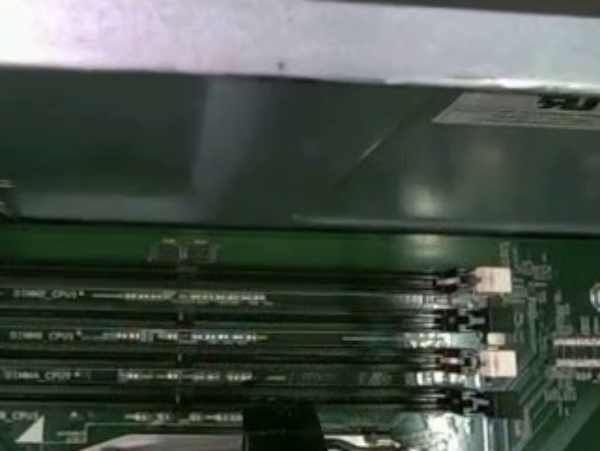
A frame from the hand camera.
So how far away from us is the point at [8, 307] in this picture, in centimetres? Somewhere near 18.7 cm.
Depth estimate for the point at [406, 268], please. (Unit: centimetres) I'd say 20.8 cm.
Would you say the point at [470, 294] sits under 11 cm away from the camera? no
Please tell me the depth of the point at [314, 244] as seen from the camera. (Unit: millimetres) 205 mm.
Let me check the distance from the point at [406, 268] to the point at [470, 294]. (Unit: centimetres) Approximately 1.8 cm.
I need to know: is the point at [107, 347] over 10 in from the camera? no
